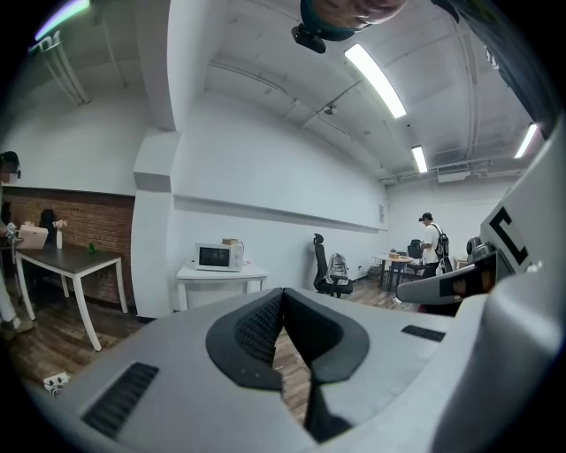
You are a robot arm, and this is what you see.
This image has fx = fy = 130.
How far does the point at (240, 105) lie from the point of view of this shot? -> 154.8 cm
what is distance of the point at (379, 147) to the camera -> 253.1 cm
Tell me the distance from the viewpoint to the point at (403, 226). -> 347.9 cm
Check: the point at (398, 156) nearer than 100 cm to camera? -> no
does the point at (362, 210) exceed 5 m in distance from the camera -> no
